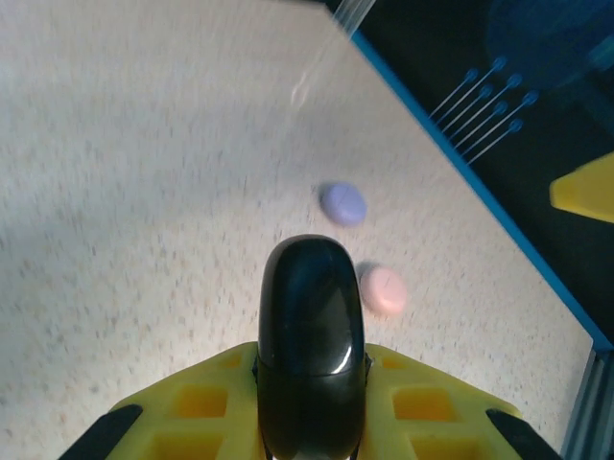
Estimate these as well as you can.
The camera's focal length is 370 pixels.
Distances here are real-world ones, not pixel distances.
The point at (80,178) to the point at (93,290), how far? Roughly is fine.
3 inches
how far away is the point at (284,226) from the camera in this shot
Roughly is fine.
14 inches
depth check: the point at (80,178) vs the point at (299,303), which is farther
the point at (80,178)
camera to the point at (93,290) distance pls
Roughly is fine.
9 inches
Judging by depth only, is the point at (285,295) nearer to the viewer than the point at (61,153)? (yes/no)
yes
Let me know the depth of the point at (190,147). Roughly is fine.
13 inches
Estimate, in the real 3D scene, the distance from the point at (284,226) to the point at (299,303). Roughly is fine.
11 inches
